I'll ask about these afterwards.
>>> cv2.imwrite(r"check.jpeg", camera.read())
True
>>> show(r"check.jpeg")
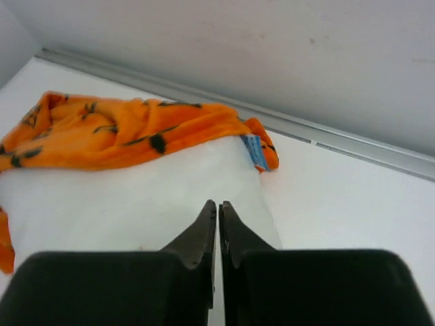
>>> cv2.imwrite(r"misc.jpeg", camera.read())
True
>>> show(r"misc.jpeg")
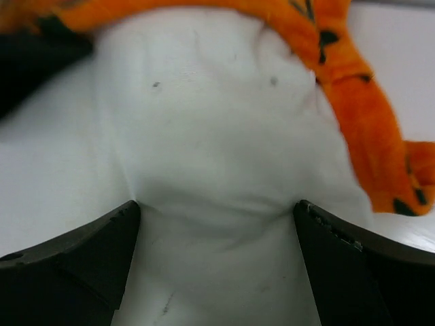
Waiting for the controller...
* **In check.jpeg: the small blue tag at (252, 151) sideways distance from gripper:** Right 4.2 cm
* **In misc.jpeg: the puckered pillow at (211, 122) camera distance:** 14.0 cm
